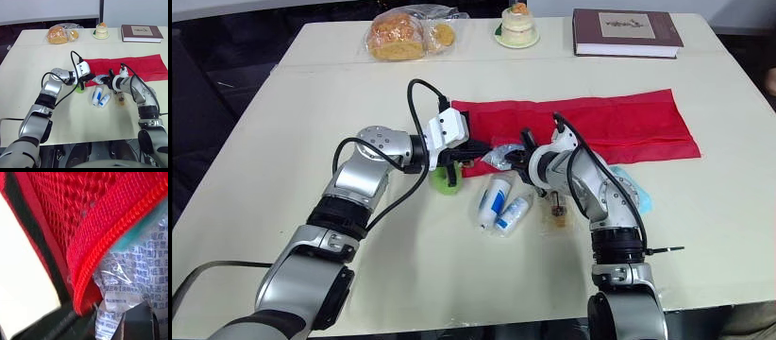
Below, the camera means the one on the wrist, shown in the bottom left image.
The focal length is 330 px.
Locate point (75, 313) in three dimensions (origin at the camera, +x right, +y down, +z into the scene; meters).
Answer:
(-0.003, 0.020, 0.115)

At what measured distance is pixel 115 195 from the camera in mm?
83

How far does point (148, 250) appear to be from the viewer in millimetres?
78

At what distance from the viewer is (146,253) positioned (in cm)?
7.9

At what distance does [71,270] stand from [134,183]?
36 millimetres

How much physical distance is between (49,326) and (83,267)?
40 mm

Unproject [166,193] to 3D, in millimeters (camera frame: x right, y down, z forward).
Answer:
(19, -14, 74)

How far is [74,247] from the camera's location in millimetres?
99

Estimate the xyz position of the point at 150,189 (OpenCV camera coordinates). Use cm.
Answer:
(1.5, -1.5, 7.5)

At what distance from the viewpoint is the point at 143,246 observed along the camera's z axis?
79 millimetres

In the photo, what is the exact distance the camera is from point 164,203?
0.08 meters

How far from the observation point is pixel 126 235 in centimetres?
8.3

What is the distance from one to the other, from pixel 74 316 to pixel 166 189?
0.06m

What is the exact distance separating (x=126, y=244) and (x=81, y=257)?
0.63 inches

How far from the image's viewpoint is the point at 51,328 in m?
0.12

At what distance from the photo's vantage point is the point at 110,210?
0.275ft
